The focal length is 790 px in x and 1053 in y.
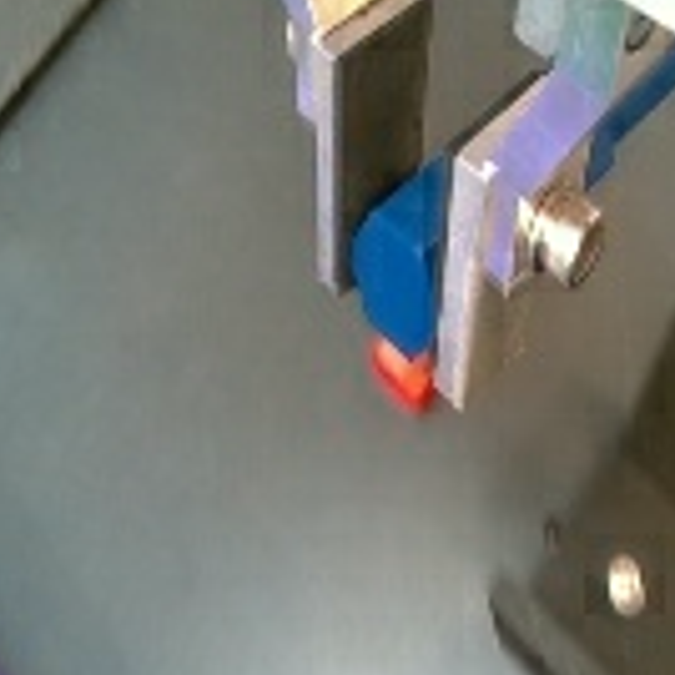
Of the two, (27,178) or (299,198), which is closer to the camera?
(299,198)

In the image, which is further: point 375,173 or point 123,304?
point 123,304

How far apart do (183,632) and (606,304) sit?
6.50 inches

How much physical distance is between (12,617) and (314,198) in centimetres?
16.0

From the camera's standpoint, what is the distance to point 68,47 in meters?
0.371

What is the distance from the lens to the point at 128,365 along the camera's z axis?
0.304 m

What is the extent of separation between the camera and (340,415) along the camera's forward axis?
0.275 meters

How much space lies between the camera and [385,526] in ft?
0.845

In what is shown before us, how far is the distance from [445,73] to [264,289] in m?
0.095

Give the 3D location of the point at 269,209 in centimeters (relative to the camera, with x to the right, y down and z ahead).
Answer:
(-2.6, -3.7, 31.3)

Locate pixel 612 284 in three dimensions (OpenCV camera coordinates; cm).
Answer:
(9.3, -1.3, 26.8)

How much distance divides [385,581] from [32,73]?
0.776 ft

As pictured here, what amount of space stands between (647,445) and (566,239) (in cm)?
14.0

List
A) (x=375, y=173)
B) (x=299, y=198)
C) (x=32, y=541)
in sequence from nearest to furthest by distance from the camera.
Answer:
(x=375, y=173) < (x=32, y=541) < (x=299, y=198)

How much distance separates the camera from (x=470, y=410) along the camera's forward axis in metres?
0.264

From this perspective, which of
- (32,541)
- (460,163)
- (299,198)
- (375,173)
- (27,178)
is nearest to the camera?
(460,163)

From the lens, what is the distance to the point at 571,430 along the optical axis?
0.832ft

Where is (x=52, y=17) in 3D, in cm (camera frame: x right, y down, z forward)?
(-12.4, -10.4, 36.1)

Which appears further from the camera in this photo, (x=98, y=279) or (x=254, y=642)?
(x=98, y=279)

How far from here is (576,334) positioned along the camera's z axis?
10.41 inches

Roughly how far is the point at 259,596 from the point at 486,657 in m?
0.076

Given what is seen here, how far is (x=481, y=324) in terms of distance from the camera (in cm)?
13.1

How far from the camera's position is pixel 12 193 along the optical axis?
34.9cm
